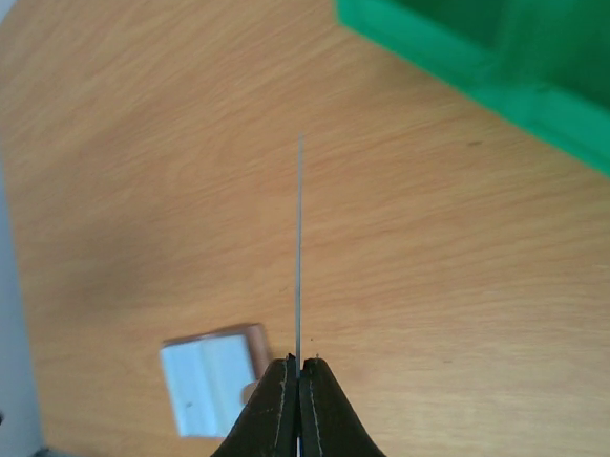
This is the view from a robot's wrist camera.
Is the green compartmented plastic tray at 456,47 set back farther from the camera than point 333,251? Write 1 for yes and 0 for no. 0
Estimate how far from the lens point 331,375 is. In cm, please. 8.1 centimetres.
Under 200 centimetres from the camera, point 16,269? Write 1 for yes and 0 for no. 1
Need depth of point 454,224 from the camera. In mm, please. 263 millimetres.
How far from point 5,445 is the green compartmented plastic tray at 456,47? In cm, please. 90.4 centimetres.
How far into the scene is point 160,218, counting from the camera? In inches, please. 17.4 inches.
